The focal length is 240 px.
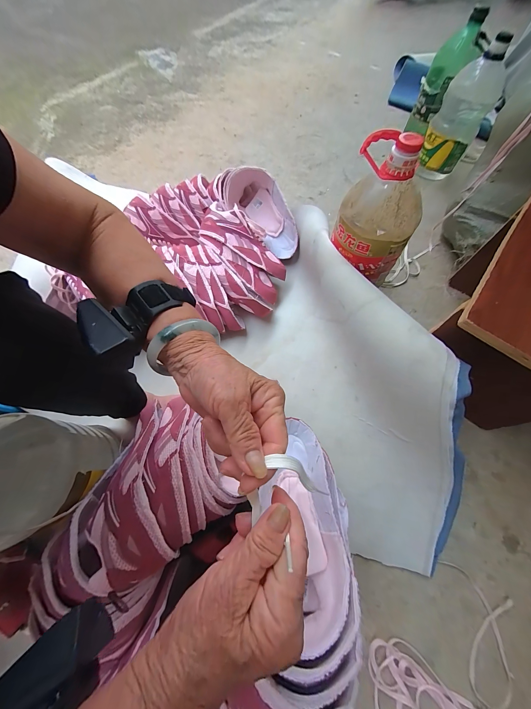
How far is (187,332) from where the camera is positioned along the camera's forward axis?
0.201 meters

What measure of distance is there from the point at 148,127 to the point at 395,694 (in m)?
1.806

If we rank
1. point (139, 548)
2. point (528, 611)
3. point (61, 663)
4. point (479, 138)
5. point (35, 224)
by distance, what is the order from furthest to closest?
point (479, 138) > point (528, 611) > point (139, 548) > point (35, 224) > point (61, 663)

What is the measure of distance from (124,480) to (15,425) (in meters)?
0.145

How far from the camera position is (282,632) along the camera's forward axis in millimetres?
123

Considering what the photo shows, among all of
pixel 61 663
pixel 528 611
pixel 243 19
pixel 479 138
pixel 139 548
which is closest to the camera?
pixel 61 663

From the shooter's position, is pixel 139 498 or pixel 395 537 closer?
pixel 139 498

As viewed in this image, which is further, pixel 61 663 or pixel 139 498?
pixel 139 498

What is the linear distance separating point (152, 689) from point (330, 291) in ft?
1.855

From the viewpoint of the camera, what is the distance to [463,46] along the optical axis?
32.25 inches

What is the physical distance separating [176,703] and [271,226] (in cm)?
78.6

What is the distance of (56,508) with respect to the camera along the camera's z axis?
29.4cm

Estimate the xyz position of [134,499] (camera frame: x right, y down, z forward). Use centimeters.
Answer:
(-15.5, 17.2, 28.7)

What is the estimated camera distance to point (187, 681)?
117 millimetres

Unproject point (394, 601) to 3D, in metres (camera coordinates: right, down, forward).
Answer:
(0.228, 0.432, 0.419)

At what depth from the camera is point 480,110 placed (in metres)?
0.751

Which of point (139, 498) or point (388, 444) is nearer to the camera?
point (139, 498)

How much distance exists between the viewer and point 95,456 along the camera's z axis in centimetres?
38.3

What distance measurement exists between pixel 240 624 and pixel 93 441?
0.391 metres

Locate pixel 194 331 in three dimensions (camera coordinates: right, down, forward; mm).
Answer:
(-59, -19, 204)

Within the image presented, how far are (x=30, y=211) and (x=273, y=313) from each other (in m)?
0.519

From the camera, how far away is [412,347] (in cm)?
40.8

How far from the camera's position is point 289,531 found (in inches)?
6.07
